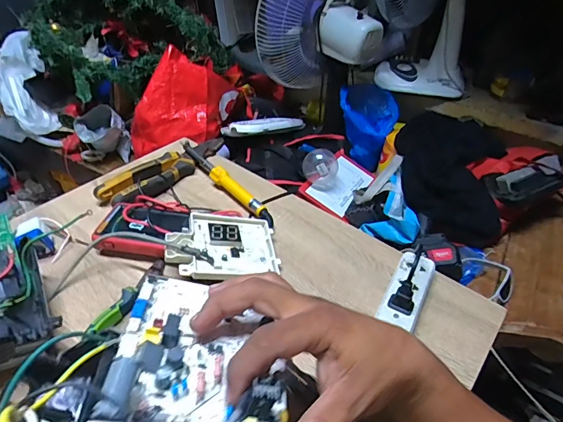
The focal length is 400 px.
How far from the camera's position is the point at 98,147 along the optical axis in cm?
121.1

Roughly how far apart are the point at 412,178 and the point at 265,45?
0.508m

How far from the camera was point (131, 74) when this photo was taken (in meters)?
1.099

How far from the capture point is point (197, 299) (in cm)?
32.5

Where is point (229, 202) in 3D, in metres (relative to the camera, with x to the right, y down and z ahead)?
(-0.080, -0.013, 0.614)

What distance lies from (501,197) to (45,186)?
1531mm

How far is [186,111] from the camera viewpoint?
1137 mm

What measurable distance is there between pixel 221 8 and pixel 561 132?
1034mm

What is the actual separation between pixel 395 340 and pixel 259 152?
943 mm

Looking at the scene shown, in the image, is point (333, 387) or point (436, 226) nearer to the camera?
point (333, 387)

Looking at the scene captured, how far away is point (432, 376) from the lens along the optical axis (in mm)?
299

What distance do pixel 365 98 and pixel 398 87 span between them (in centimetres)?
9.9

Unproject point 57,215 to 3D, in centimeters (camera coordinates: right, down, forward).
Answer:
(-31.9, 0.6, 58.3)

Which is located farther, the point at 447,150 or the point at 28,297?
the point at 447,150

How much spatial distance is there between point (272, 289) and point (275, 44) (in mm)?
880

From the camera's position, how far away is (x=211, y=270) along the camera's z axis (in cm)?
46.6

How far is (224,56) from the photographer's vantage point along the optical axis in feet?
3.902

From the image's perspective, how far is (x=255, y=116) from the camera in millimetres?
1303

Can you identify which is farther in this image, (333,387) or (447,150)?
(447,150)

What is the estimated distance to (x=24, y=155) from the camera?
59.27 inches

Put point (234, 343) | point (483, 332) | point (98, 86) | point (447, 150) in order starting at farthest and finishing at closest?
point (98, 86) → point (447, 150) → point (483, 332) → point (234, 343)

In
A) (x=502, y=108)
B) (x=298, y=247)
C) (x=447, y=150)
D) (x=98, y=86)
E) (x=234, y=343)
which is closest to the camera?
(x=234, y=343)

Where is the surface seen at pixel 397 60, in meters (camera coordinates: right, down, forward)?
(0.342, -0.443, 1.160)
